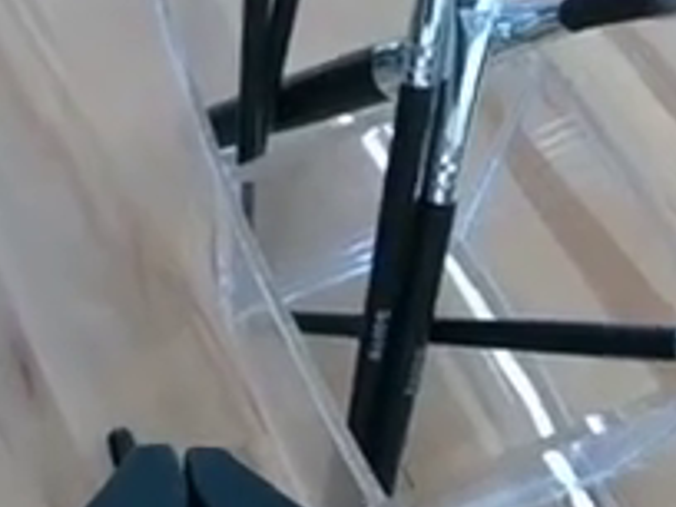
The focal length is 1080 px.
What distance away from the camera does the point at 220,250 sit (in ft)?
0.919

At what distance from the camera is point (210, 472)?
3.80 inches

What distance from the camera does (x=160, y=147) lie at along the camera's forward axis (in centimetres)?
29.3

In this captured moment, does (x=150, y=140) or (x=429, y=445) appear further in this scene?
(x=150, y=140)

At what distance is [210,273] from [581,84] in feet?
0.368

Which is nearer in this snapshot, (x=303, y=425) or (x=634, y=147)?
(x=303, y=425)

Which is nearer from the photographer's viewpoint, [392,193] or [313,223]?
[392,193]

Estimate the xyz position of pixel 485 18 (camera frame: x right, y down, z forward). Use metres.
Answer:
(0.024, -0.041, 0.200)

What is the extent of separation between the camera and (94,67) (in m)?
0.302

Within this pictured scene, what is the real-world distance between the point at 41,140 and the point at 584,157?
0.144m

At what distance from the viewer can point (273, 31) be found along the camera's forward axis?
0.240 m

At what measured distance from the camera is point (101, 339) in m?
0.268

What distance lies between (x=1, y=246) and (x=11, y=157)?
0.027m

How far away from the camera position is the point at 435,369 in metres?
0.273

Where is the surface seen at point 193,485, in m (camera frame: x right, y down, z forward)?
(-0.013, 0.020, 0.093)

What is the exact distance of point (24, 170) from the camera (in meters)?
0.286

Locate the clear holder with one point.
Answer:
(468, 419)

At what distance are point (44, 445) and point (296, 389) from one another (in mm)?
64
